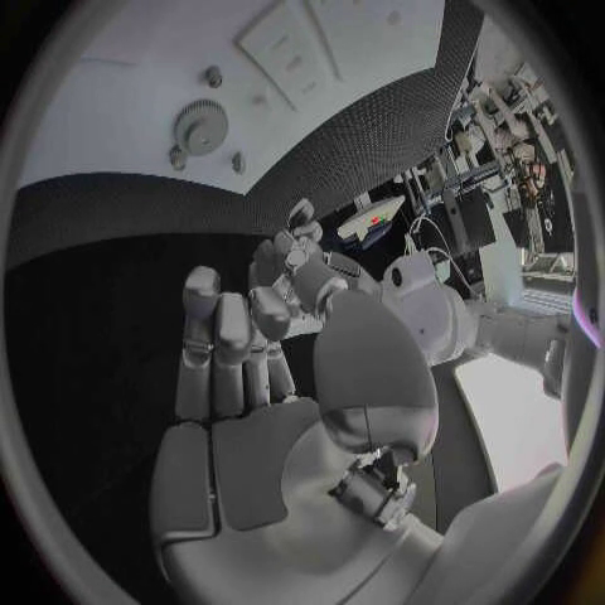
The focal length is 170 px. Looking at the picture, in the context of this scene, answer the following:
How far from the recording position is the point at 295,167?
0.299 m

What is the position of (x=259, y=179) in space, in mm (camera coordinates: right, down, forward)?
(-75, -189, 289)

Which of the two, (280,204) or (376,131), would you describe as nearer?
(376,131)

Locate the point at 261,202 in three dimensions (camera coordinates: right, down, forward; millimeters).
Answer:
(-87, -191, 372)

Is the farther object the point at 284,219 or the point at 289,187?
the point at 284,219

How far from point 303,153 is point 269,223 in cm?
26.2

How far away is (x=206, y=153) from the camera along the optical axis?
0.503ft

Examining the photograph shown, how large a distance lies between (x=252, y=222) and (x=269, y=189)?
131 millimetres

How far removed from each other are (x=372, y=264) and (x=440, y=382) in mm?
1833

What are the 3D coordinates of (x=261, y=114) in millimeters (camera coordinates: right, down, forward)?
(-45, -187, 158)

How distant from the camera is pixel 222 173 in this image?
0.224 metres

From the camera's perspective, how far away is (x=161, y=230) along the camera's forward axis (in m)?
0.258

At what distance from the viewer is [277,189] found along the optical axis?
0.353 m

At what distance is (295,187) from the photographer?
374mm

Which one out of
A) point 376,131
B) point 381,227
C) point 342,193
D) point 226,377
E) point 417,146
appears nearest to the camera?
point 226,377

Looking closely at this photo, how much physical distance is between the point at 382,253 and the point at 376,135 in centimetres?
276.8

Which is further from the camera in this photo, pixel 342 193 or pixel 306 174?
pixel 342 193

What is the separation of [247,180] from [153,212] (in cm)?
17.3

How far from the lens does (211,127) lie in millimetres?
131

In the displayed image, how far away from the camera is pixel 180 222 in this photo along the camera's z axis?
276 millimetres

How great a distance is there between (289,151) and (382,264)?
285.2 cm

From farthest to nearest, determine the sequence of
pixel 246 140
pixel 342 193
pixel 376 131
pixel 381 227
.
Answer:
1. pixel 381 227
2. pixel 342 193
3. pixel 376 131
4. pixel 246 140

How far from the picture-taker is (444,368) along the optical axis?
1700mm
